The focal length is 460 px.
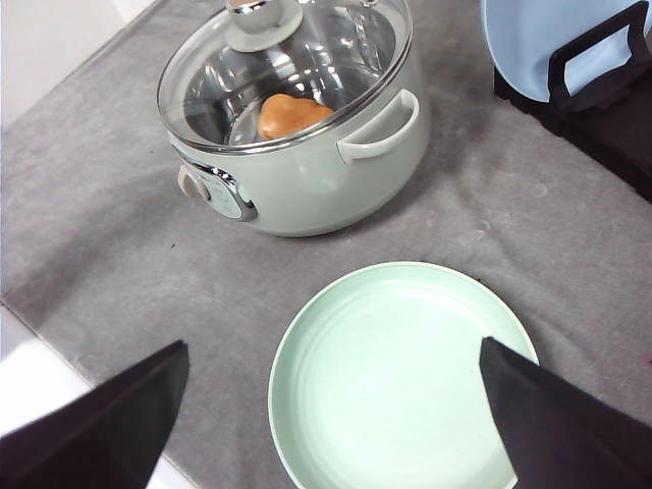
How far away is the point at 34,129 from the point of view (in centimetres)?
74.1

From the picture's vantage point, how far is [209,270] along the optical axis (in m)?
0.481

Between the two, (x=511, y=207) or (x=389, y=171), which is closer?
(x=389, y=171)

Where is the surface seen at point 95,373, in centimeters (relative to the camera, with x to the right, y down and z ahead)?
(-23.2, 12.6, 44.9)

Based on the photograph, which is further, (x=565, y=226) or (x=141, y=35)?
(x=141, y=35)

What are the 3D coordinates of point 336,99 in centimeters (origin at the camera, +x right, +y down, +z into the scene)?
(0.2, -15.5, 49.8)

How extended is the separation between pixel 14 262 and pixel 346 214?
1.438ft

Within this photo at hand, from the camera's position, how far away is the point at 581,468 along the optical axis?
83mm

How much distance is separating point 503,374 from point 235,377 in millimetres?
334

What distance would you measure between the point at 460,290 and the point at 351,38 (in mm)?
263

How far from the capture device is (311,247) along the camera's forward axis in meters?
0.461

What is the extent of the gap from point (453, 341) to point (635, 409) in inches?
4.93

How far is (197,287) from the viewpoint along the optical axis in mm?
472

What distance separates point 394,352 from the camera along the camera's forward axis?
37.1 cm

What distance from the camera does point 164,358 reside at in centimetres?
11.1

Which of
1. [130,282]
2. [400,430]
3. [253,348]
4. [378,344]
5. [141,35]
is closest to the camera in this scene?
[400,430]

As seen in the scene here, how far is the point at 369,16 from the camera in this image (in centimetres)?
42.5

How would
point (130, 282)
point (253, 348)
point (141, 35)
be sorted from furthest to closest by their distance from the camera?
point (141, 35) > point (130, 282) > point (253, 348)

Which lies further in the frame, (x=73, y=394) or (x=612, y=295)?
(x=73, y=394)

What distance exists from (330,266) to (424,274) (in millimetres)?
96

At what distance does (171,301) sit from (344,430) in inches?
9.01

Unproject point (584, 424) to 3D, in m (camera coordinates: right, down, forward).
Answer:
(0.044, 0.032, 0.082)

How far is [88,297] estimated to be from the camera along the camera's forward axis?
507 millimetres
